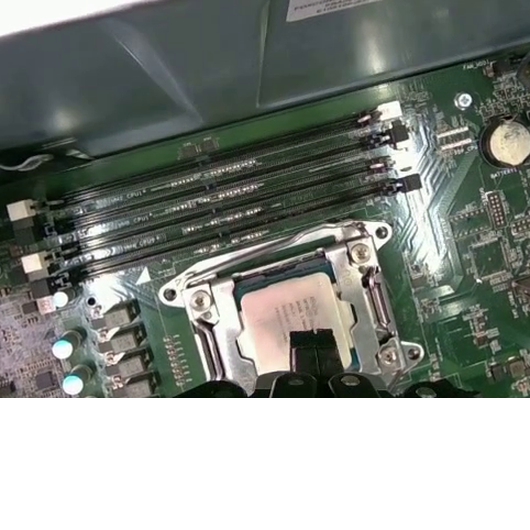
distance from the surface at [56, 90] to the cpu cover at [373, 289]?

approx. 14.2 cm

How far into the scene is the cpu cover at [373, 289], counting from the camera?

approx. 18.5 cm

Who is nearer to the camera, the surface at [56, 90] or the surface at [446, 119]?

the surface at [56, 90]

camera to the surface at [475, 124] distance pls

approx. 19.0 cm

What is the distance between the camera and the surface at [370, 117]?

approx. 17.8 cm

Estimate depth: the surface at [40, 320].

approx. 18.6 cm

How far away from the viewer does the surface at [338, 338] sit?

approx. 18.4 cm

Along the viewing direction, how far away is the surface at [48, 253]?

approx. 17.2 cm

